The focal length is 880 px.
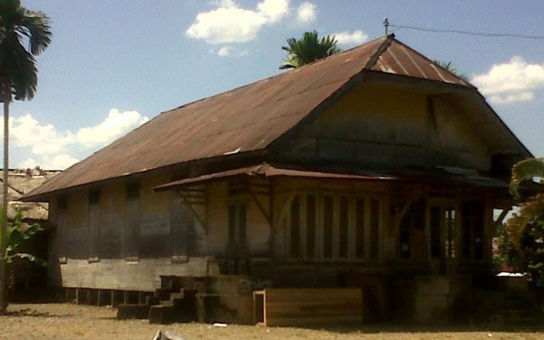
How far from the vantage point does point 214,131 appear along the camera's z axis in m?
21.5

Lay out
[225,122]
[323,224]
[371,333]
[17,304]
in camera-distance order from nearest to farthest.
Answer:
[371,333] → [323,224] → [225,122] → [17,304]

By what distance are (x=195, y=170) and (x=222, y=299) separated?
400 centimetres

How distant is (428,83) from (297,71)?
16.5 feet

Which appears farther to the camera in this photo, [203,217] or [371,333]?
[203,217]

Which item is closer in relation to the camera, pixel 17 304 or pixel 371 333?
pixel 371 333

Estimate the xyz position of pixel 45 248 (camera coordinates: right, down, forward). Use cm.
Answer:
(-770, 266, 3003)

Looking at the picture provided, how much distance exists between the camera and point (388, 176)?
690 inches

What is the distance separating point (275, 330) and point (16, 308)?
36.9 ft

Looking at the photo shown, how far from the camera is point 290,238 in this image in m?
18.2

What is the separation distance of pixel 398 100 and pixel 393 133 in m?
0.77

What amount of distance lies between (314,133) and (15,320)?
775cm

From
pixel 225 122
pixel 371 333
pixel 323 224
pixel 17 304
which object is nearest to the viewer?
pixel 371 333

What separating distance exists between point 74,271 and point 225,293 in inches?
438

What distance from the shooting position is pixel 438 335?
1523 centimetres

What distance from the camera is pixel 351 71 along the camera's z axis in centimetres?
1897

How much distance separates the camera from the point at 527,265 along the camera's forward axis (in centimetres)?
2264

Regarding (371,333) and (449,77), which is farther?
(449,77)

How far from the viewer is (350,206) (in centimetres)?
1895

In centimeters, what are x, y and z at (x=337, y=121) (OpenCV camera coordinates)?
(144, -107, 1938)

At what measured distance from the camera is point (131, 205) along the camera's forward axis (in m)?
23.8

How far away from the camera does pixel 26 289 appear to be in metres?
29.1

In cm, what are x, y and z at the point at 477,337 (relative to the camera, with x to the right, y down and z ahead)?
(351, 285, 1503)
